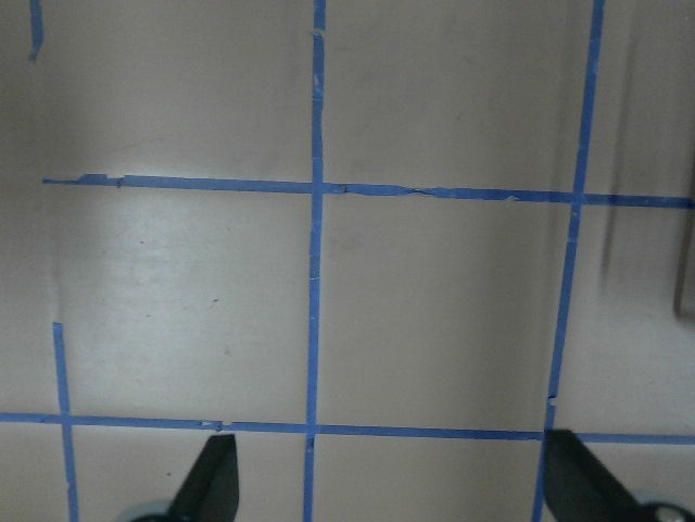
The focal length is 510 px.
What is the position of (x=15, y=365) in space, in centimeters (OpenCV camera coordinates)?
(-32.7, 10.3, 49.2)

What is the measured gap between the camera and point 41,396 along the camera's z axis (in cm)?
49.9

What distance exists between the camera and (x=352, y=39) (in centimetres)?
43.2

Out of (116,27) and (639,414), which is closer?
(116,27)

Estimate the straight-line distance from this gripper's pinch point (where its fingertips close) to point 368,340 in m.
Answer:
0.329

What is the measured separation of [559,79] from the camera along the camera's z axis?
43.9cm

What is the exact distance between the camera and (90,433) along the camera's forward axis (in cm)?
50.8

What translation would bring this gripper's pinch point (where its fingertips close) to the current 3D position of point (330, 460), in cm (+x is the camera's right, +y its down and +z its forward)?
(-3.1, 14.5, 35.4)

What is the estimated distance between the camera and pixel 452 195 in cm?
46.0

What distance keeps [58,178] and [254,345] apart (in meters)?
0.234

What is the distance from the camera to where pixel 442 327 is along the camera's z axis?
486 mm

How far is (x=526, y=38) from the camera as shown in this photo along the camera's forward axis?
432 mm

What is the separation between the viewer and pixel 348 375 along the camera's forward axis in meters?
0.496

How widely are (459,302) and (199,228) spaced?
0.253m

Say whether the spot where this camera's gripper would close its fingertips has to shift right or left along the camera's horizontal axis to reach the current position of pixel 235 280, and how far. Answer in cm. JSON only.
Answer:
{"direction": "left", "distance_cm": 12.0}

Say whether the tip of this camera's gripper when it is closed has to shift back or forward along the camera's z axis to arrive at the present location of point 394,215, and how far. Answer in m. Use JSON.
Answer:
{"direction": "forward", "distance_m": 0.303}

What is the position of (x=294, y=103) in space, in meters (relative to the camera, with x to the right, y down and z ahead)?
(-0.048, -0.138, 0.443)

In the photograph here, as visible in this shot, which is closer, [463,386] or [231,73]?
[231,73]

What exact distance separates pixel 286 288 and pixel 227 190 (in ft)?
0.344

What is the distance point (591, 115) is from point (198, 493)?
451 mm

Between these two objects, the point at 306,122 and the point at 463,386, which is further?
the point at 463,386

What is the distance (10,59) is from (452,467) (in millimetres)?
561

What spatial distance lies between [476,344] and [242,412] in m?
0.240

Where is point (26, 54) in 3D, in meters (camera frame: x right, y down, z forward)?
(-0.280, -0.178, 0.434)

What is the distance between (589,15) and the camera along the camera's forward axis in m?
0.428
